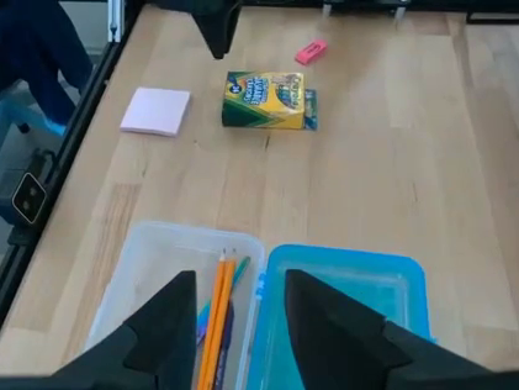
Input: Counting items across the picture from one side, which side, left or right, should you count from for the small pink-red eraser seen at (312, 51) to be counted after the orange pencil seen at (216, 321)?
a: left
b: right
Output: a
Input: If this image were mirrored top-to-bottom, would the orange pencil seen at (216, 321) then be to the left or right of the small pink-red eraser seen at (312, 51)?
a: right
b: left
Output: b
